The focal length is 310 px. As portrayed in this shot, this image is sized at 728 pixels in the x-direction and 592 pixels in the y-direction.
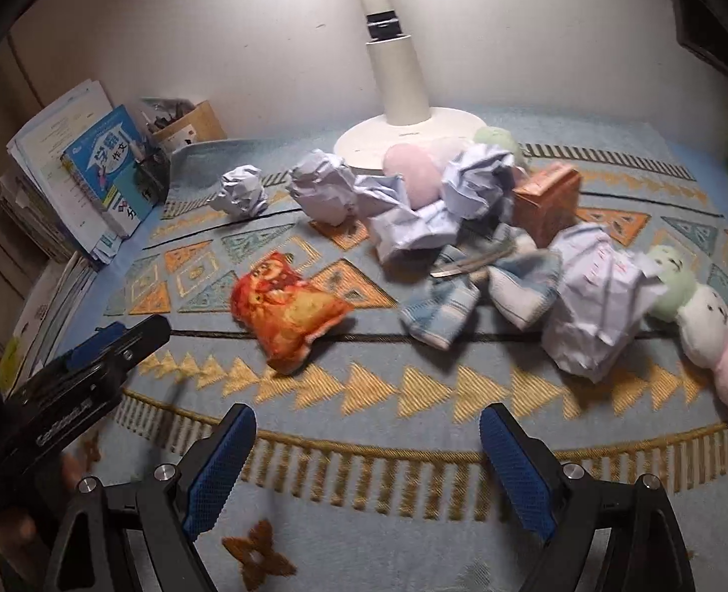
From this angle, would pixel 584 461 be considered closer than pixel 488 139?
Yes

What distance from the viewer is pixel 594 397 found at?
0.353ft

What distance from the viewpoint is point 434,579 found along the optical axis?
0.081m

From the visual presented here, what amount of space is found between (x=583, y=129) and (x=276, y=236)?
355 millimetres

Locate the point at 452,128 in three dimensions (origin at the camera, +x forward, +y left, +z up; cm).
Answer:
(26.0, -8.5, 16.4)

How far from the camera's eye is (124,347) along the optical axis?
0.124m

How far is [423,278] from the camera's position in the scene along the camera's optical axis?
0.584 feet

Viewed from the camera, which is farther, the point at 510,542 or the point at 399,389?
the point at 399,389

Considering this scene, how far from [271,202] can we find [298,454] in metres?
0.239

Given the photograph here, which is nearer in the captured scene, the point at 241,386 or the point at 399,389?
the point at 399,389

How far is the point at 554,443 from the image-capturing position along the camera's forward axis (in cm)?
10.3

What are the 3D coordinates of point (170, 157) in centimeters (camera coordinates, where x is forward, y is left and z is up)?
(34.5, 27.4, 20.4)

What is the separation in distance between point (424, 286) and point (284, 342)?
0.080m

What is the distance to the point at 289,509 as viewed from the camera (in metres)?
0.115

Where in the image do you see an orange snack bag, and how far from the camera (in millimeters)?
(289,313), 158 millimeters

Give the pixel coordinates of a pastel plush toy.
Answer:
(707, 318)

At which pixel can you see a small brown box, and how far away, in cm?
(547, 202), 14.0 cm

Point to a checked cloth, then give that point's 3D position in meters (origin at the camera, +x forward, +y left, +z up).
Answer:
[455, 306], at (0.138, -0.042, -0.004)

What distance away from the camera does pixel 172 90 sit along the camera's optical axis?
1.083 feet

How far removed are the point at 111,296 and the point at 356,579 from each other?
40.9 cm

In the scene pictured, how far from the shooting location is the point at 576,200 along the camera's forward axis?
0.157 meters
